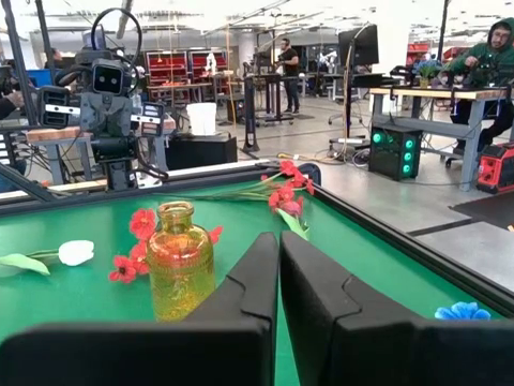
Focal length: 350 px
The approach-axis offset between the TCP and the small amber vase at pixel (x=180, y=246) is 17.4 cm.
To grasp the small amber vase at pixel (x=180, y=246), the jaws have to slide left.
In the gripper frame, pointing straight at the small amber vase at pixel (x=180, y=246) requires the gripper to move down.
